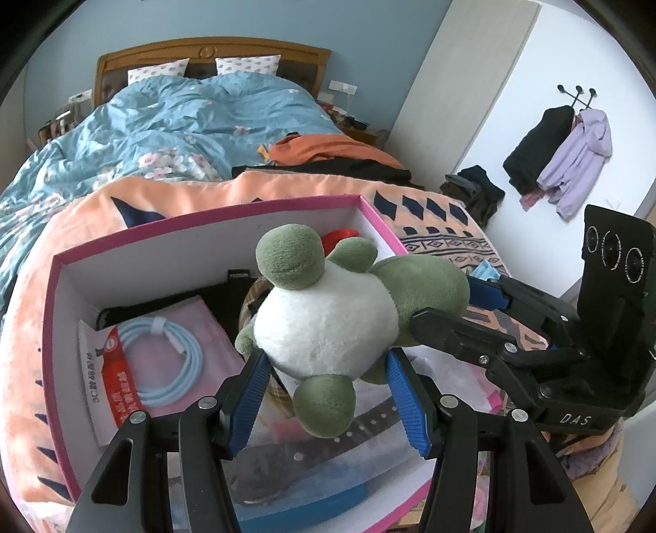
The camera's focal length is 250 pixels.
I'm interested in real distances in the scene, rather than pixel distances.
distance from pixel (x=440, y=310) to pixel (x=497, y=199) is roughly 66.0in
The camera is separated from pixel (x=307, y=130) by 34.2in.
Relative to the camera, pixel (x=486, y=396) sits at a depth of 6.4in.
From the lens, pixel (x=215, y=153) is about 24.3in away.
